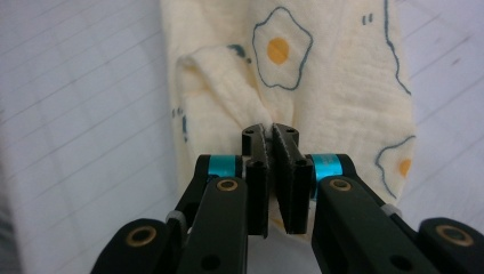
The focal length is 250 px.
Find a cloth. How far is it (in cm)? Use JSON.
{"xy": [291, 63], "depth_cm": 11.8}
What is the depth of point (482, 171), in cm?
10.2
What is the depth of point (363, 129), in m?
0.097
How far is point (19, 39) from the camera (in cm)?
17.9
